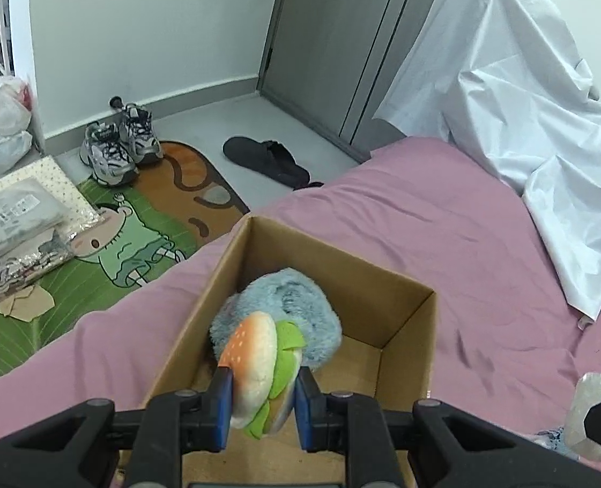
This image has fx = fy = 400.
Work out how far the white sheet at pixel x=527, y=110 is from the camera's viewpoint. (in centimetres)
68.0

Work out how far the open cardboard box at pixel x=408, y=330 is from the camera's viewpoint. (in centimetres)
29.9

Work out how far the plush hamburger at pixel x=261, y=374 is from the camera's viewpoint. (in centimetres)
13.0

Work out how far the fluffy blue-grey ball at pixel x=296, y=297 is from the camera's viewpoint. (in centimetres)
28.4

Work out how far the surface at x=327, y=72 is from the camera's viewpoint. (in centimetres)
136.5

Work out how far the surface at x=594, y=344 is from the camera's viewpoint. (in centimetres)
42.3

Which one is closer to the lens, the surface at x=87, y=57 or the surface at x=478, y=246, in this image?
surface at x=478, y=246

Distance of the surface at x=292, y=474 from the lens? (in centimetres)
25.2

